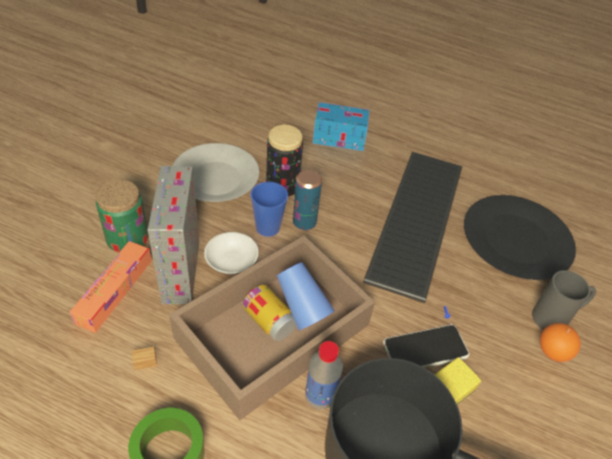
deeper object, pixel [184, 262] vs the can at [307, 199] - The can at [307, 199]
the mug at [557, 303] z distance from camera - 107.5 cm
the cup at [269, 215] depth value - 118.8 cm
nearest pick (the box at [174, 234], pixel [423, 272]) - The box at [174, 234]
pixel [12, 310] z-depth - 108.8 cm
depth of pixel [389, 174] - 140.9 cm
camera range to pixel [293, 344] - 107.4 cm
